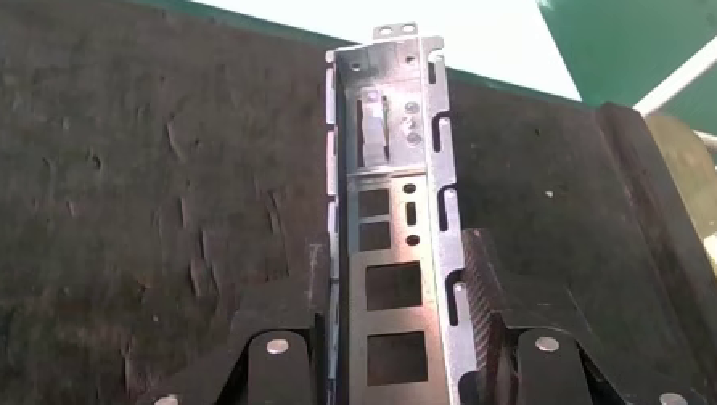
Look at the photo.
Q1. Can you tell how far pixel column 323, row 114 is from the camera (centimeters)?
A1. About 24.1 centimeters

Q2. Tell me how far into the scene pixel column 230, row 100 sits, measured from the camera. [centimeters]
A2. About 22.3 centimeters

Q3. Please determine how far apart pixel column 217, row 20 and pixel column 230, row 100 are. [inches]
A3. About 1.4 inches

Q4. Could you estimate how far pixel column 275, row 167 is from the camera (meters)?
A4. About 0.216 meters

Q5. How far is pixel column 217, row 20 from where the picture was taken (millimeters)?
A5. About 242 millimeters

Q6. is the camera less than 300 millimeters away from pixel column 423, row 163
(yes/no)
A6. Yes

